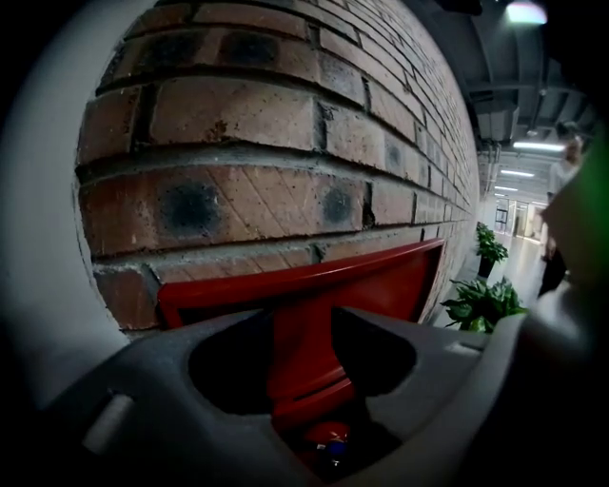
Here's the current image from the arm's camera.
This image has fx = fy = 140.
Seen from the camera, point x=375, y=187 lies at a depth of 14.0 cm.
Of point x=319, y=123 and point x=200, y=165, the more remote from the camera is point x=319, y=123.
The distance between the lens and point x=296, y=117 is 8.7 cm.
The depth of point x=207, y=243 is 8.2 cm.
Of point x=227, y=127 and point x=398, y=292, the shallower in depth is point x=227, y=127.
The segment joining point x=319, y=123 and point x=200, y=165 has a length of 9.2 cm.
